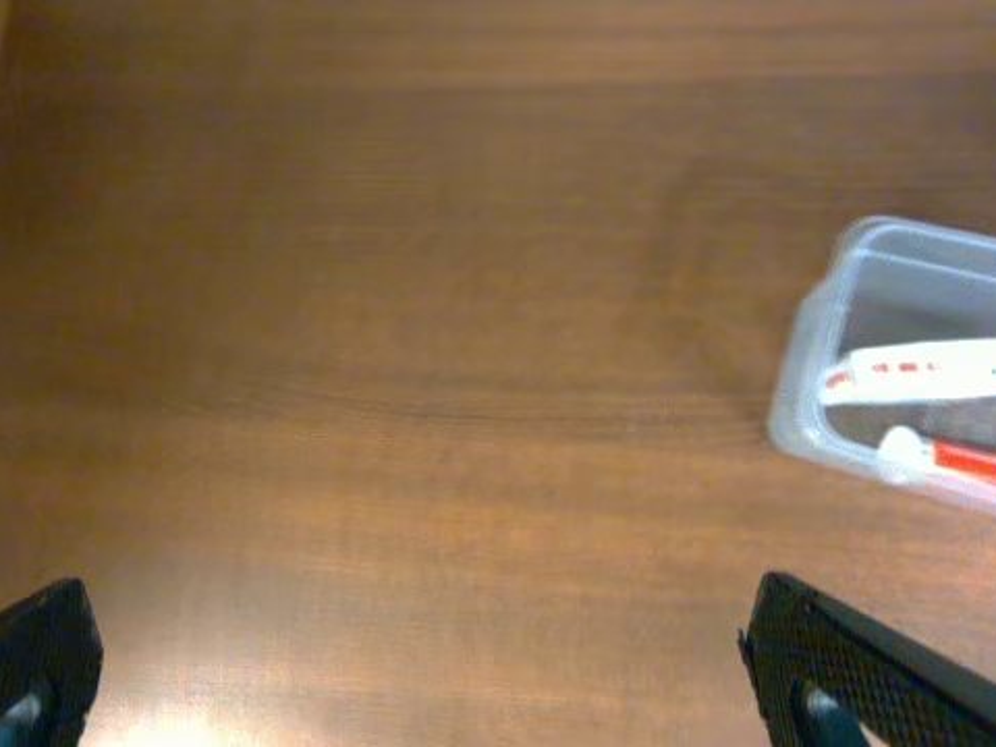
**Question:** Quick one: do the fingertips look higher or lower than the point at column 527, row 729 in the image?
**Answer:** Higher

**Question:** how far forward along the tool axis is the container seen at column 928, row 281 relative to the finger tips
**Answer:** Approximately 317 mm

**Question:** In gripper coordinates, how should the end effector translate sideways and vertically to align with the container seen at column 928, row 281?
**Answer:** Right by 300 mm, down by 54 mm

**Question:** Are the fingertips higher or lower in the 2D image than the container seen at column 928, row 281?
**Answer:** Lower

